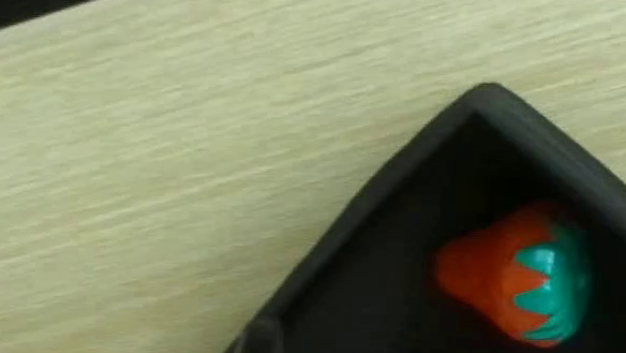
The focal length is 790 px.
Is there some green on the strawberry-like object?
Yes, at its leafy end.
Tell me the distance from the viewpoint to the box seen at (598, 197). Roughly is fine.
228 millimetres
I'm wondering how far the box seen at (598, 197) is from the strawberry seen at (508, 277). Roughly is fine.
37 millimetres
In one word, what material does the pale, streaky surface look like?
Wood
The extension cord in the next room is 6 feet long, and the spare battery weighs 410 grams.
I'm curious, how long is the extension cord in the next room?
The extension cord is 6 feet long.
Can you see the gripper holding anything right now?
No, I can't see the gripper holding anything in this photo.
